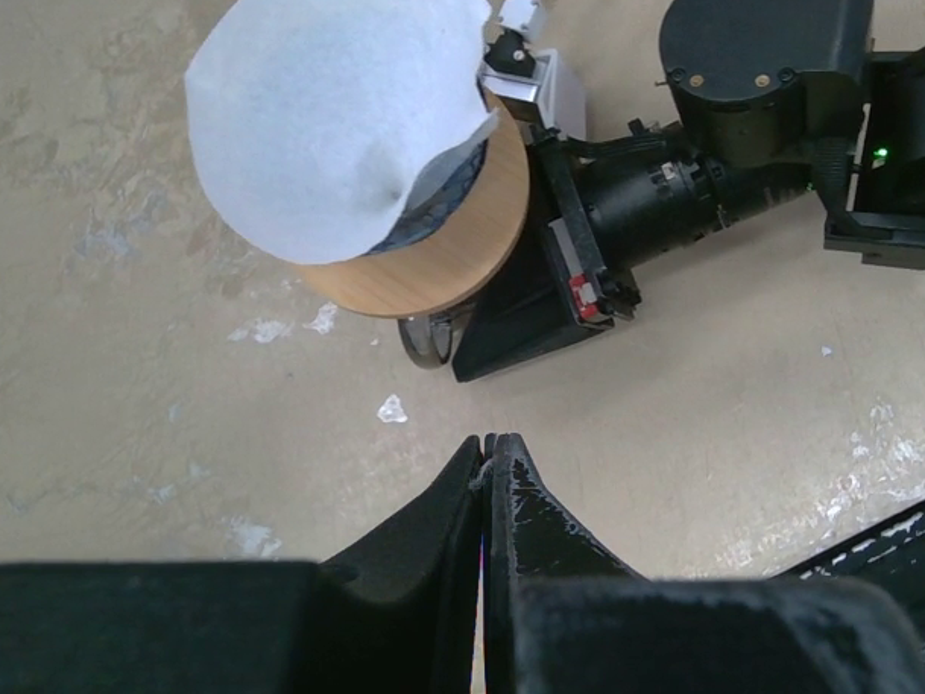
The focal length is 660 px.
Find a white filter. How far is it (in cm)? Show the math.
Pixel: (339, 116)
Edge pixels: (189, 122), (484, 106)
Size in the image = √((484 − 189)² + (122 − 106)²) = 295 px
Real size ≈ 9.7 cm
Depth = focal length × real size ÷ size in the image = 660 × 9.7 ÷ 295 = 21.7 cm
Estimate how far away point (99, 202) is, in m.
0.41
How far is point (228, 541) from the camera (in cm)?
37.8
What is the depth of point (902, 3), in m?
0.40
